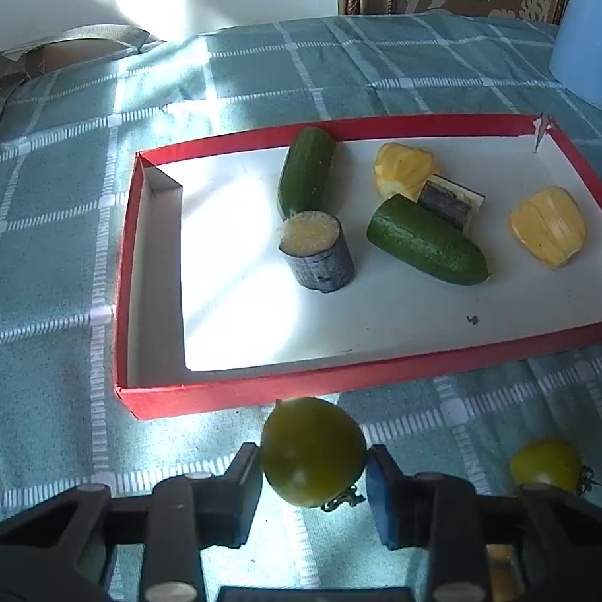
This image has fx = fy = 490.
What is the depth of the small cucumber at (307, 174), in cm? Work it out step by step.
Actual size ≈ 2.8 cm
Opposite edges: (282, 169), (326, 179)
Apparent size = √((326 − 282)² + (179 − 169)²) = 45 px
Distance from the camera = focal length × actual size ÷ apparent size = 490 × 2.8 ÷ 45 = 30.5 cm
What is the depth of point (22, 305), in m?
0.276
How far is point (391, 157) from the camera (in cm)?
30.8
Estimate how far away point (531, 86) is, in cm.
43.5
